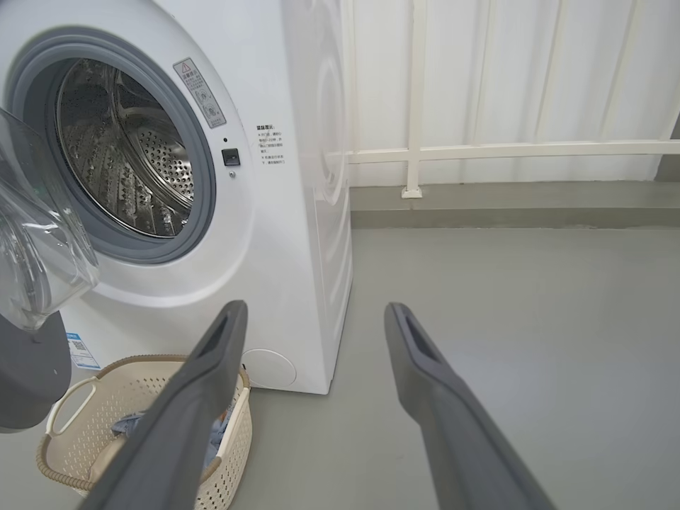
Between the white railing at 525,149 and the basket at 65,452, which is nearer the lens?
The basket is the nearer one.
Is the spot at pixel 584,404 nearer to the camera than the spot at pixel 645,111, or the other way round?
Closer: the spot at pixel 584,404
Is it the case that the low kerb at 552,205 lies farther from the camera than the spot at pixel 264,342?
Yes
the spot at pixel 181,327 vs the spot at pixel 83,360, which is further away
The spot at pixel 83,360 is the farther one.
What is the depth value of the spot at pixel 173,338?
Somewhere near 23.5 inches.
Depth of the spot at pixel 278,79 from the viewer?
Looks like 14.2 inches.
